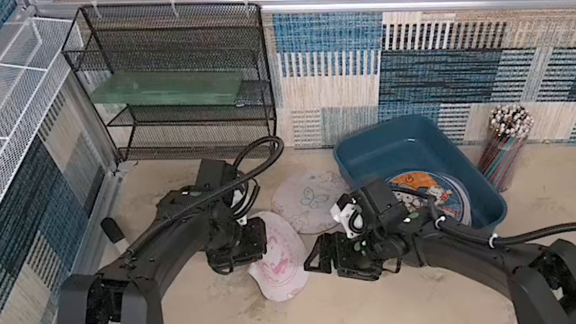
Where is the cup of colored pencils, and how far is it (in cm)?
(510, 124), 102.4 cm
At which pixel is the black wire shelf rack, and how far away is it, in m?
(175, 85), 0.992 m
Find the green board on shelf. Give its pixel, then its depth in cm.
(125, 88), 99.7 cm
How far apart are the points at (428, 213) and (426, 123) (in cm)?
49.2
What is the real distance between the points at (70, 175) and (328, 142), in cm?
56.8
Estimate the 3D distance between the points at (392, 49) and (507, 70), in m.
0.258
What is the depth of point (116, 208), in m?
1.167
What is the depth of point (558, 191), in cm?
115.1
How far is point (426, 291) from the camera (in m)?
0.994
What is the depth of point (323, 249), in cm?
87.3
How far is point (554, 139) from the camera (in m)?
1.270
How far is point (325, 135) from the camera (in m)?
1.247
